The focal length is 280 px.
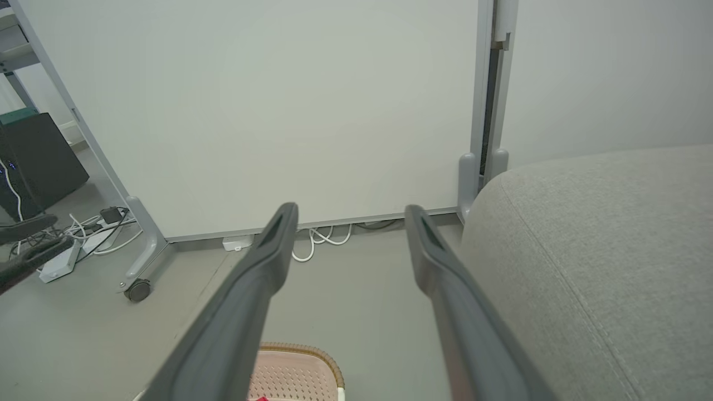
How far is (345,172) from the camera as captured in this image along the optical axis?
726 mm

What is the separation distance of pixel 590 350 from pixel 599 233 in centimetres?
11.5

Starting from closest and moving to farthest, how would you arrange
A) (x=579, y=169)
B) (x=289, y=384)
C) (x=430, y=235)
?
1. (x=430, y=235)
2. (x=579, y=169)
3. (x=289, y=384)

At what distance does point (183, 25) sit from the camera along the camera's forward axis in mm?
553

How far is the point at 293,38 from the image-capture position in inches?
22.10

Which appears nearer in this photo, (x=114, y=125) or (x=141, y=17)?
(x=141, y=17)

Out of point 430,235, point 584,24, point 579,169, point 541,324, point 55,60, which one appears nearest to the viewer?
point 430,235

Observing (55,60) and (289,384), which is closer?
(289,384)

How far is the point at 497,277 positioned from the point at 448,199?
459mm

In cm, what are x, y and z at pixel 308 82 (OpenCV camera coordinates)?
(-10.3, -26.4, 60.8)

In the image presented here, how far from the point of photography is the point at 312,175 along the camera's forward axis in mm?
735

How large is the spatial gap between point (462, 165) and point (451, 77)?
219 millimetres

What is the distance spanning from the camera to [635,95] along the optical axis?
58.7 cm

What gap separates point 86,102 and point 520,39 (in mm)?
1018

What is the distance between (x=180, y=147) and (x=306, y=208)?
366mm

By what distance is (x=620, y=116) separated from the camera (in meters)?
0.615

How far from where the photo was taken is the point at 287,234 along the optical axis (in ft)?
0.294

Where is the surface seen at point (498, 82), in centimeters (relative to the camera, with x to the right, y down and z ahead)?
(31.8, -25.9, 59.3)

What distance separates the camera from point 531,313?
255 mm

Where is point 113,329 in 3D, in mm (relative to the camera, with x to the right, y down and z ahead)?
(-640, 345, 693)

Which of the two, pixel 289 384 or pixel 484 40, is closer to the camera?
pixel 289 384

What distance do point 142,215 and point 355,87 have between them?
29.38 inches

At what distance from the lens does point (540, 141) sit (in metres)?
0.660
